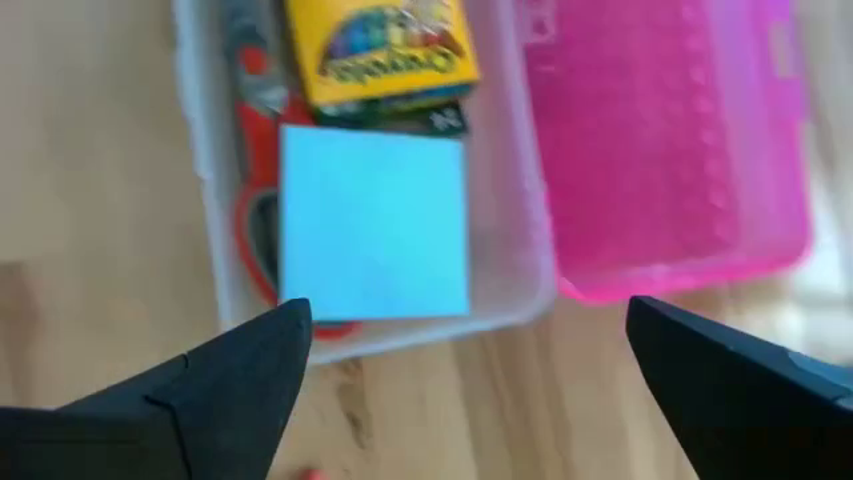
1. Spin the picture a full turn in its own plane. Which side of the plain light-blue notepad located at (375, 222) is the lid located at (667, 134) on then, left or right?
right
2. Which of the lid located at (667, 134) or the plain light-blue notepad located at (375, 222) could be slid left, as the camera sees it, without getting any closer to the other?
the plain light-blue notepad
